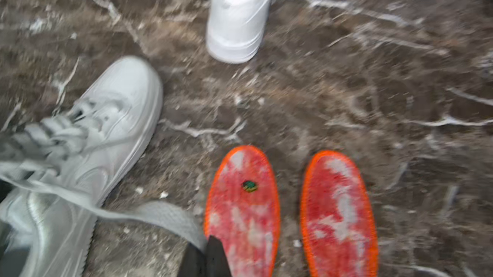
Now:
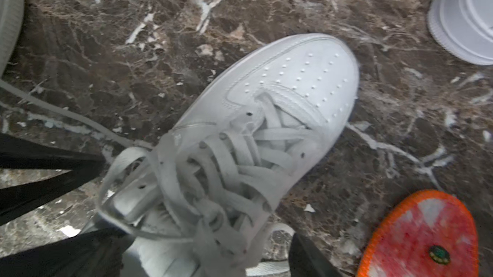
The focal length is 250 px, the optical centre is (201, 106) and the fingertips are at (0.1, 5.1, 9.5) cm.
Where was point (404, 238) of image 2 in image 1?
[226, 185]
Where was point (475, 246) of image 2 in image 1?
[269, 170]
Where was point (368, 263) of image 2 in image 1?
[208, 213]
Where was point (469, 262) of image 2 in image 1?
[269, 182]
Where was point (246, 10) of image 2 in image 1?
[91, 78]
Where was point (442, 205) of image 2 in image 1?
[244, 153]
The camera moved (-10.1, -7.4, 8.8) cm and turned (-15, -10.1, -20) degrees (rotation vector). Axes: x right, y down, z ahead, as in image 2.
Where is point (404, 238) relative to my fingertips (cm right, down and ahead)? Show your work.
Match in image 1: (226, 185)
Lens distortion: small
Without the rotation = (226, 185) rotated by (15, 10.1, 20) degrees = (252, 130)
Parallax in x = 252 - 404 = -152 px
Pixels from centre = 252 - 201 = 51 px
Depth = (focal length · move right - pixels from centre · move ahead) / parallax = (250 · (-10.1) - 51 · 8.8) / (-152) = (-2525 - 448.8) / (-152) = -2973.8 / (-152) = 19.6 cm
Right of the camera ≈ 16.0 cm
Down from the camera ≈ 9.6 cm
From the fingertips = (right, down, depth) - fingertips = (16.0, 9.6, 19.6) - (0.1, 5.1, 9.5) = (15.9, 4.5, 10.1) cm
Would closing now pinch that exact spot? no
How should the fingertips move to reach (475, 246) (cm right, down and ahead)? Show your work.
Match in image 1: (269, 170)
Lens distortion: small
Without the rotation = (269, 170) rotated by (15, 10.1, 20) degrees = (299, 133)
Parallax in x = 299 - 475 = -176 px
Pixels from centre = 299 - 201 = 98 px
Depth = (focal length · move right - pixels from centre · move ahead) / parallax = (250 · (-10.1) - 98 · 8.8) / (-176) = (-2525 - 862.4) / (-176) = -3387.4 / (-176) = 19.2 cm
Right of the camera ≈ 21.2 cm
Down from the camera ≈ 10.0 cm
From the fingertips = (right, down, depth) - fingertips = (21.2, 10.0, 19.2) - (0.1, 5.1, 9.5) = (21.1, 4.9, 9.7) cm
Would closing now pinch that exact spot? no
